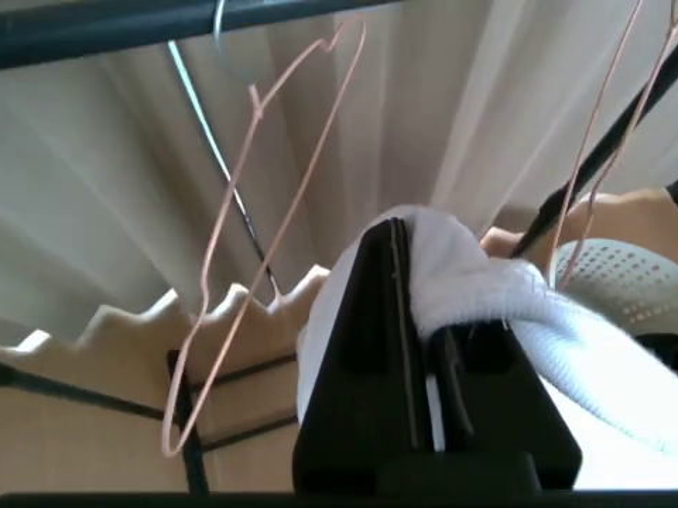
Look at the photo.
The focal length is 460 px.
Of the two, point <287, 304> and point <141, 223>, the one nearest the camera is point <141, 223>.
Depth comparison of point <661, 189> and point <262, 55>: the farther is point <661, 189>.
Judging by eye, point <223, 130> is 0.697m from the camera.
From the viewpoint of this photo, point <274, 265> is 1.197m away.
